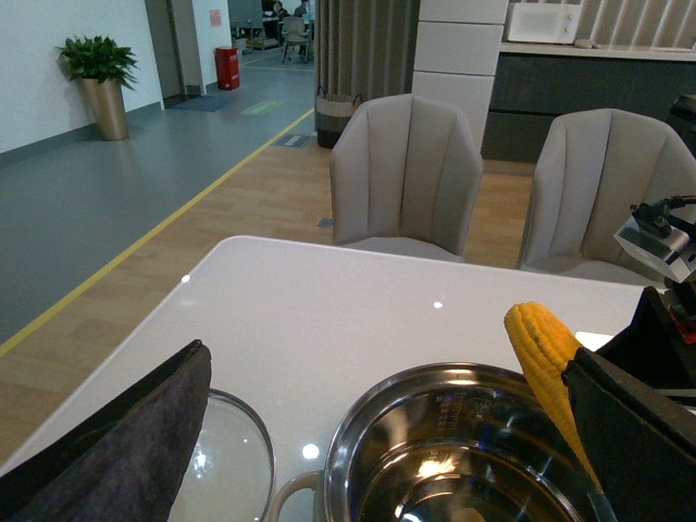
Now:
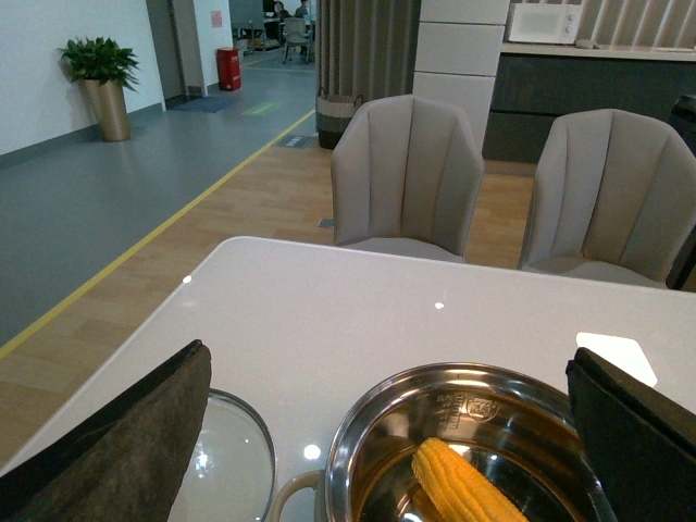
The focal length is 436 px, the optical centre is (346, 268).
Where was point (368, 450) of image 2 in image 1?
[367, 451]
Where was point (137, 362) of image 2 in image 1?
[135, 362]
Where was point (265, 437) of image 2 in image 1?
[264, 437]
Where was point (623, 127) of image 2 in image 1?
[622, 127]
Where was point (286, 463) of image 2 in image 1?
[285, 463]
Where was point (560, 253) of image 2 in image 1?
[559, 253]
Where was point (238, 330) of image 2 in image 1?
[237, 329]
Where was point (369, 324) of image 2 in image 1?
[368, 324]
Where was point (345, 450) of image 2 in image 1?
[344, 451]
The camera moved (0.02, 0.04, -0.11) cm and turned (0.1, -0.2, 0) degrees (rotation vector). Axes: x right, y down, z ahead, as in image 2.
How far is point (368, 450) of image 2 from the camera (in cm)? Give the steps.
Same point in image 1: (367, 451)
Lens distortion: small
Without the rotation = (367, 451) rotated by (-0.1, 0.2, 0) degrees = (369, 452)
Parallax in y = 452 - 450 = 2 px, too small to triangulate
Depth ≈ 36.0 cm
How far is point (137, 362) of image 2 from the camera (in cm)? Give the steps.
Same point in image 1: (135, 362)
Lens distortion: small
Without the rotation = (135, 362) rotated by (-0.1, 0.2, 0) degrees = (137, 363)
Parallax in y = 363 - 362 = 1 px, too small to triangulate
Depth ≈ 59.5 cm
